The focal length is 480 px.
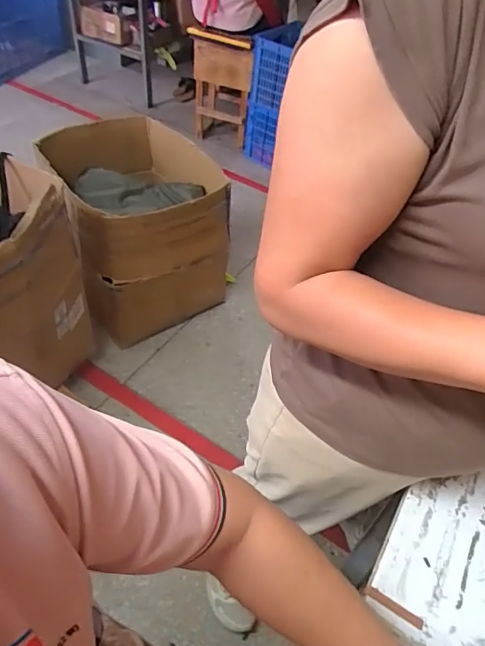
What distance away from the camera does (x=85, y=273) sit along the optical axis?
1422 mm

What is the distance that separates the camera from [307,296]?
0.402 meters

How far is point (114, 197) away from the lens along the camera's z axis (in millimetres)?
1479

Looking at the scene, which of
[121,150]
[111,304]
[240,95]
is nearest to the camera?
[111,304]

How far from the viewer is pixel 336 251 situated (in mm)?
393

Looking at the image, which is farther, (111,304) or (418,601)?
(111,304)

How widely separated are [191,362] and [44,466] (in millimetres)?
1380

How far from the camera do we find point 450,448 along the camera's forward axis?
1.636ft

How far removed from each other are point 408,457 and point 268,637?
32.31 inches

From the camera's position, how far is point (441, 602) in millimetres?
522

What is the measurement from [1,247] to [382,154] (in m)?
0.778

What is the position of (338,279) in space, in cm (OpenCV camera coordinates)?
(8.2, -3.7, 40.6)

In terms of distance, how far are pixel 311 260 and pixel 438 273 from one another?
10.9 centimetres

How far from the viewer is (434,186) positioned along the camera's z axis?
0.356 m

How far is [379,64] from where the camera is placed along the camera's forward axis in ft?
1.009

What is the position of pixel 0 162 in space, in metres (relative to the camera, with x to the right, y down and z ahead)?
(-0.565, -0.376, 1.118)

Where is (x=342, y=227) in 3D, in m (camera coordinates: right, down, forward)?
(0.080, -0.077, 0.381)

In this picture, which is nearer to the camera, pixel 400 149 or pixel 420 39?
pixel 420 39

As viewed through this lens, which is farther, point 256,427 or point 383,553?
point 256,427

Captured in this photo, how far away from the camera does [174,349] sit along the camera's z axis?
1644 millimetres

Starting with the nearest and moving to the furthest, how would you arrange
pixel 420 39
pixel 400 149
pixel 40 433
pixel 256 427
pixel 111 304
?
pixel 40 433, pixel 420 39, pixel 400 149, pixel 256 427, pixel 111 304

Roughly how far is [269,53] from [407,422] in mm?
2059

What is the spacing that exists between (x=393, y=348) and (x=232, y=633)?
1.015 meters
